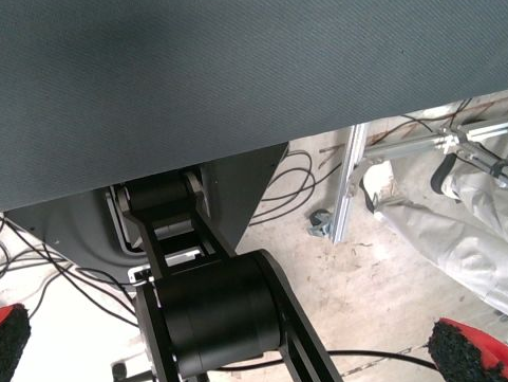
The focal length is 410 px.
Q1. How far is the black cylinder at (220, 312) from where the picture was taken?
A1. About 17.6 in.

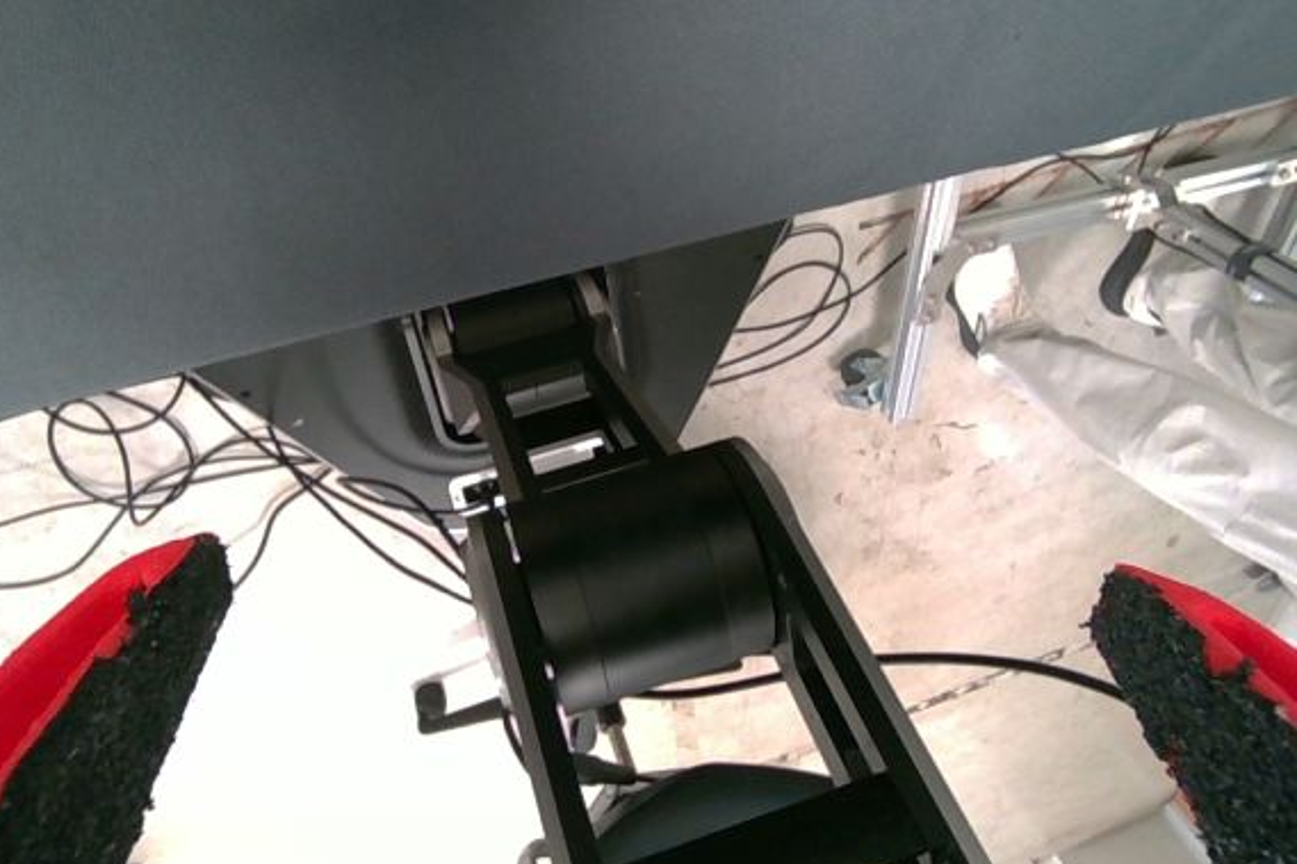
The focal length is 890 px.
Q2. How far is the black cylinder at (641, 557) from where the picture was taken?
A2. About 17.8 in.

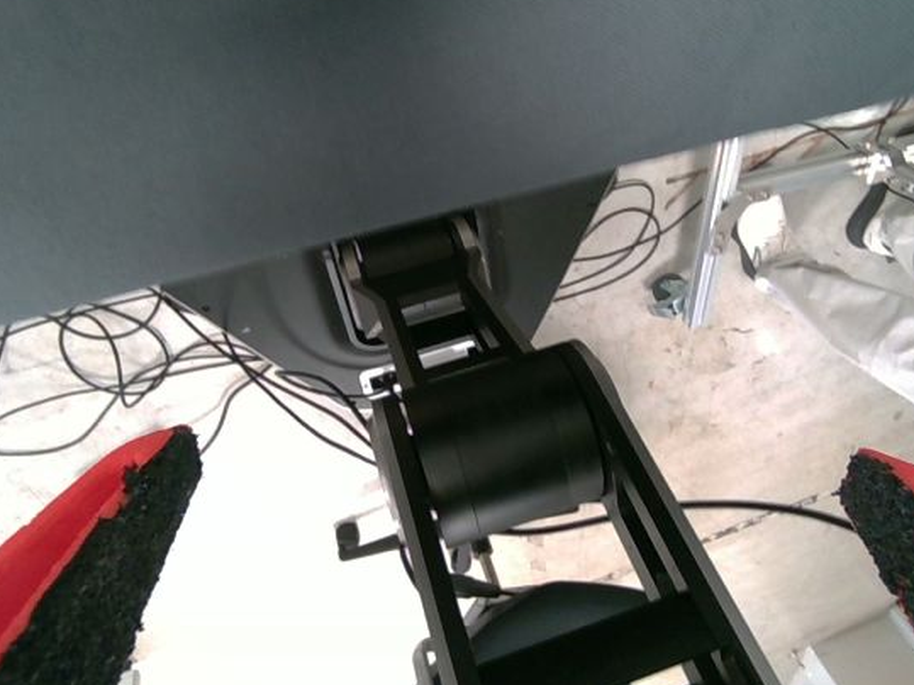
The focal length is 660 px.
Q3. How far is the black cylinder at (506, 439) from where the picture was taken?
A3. About 17.5 in.

